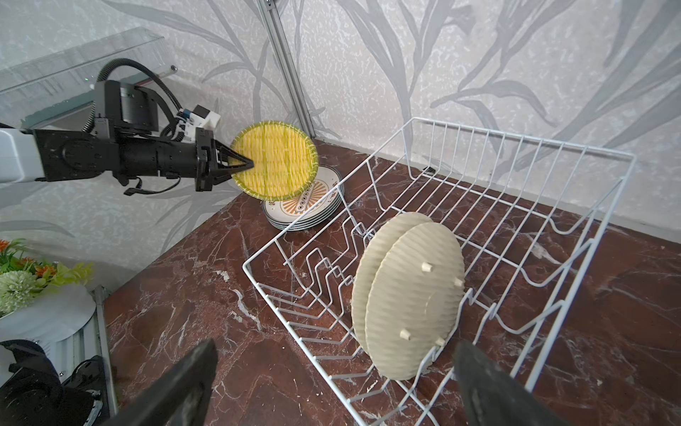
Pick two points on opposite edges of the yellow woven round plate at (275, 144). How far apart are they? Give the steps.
Actual span: about 16.4 cm
Edges: (272, 121), (277, 200)
Span in the image = sqrt((277 - 272)^2 + (200 - 121)^2) = 79 px
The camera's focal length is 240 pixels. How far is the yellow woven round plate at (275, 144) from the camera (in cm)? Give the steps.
Distance from the camera = focal length * actual span / span in the image = 240 * 16.4 / 79 = 49.8 cm
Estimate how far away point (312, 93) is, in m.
0.762
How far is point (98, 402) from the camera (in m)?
0.389
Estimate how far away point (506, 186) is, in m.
0.490
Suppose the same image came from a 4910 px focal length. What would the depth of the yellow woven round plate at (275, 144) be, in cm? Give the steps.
Distance from the camera = focal length * actual span / span in the image = 4910 * 16.4 / 79 = 1019.3 cm
